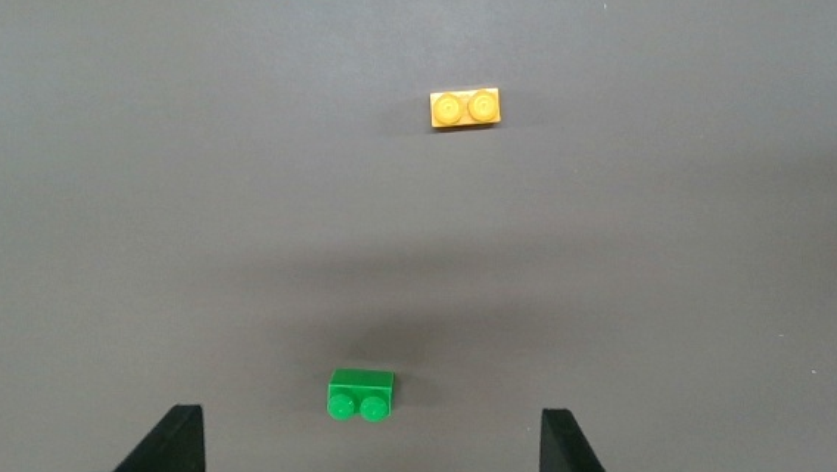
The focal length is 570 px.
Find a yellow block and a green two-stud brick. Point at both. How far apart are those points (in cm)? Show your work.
Yellow block: at (460, 108), depth ≈ 51.9 cm
Green two-stud brick: at (363, 393), depth ≈ 57.1 cm
Offset in the image plane ≈ 29.1 cm
Depth offset = 57.1 - 51.9 = 5.2 cm
Total distance = sqrt(offset in the image plane^2 + depth offset^2) = sqrt(29.1^2 + 5.2^2) = 29.6 cm
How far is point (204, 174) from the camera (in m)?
0.574
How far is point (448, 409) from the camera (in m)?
0.605
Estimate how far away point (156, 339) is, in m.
0.602
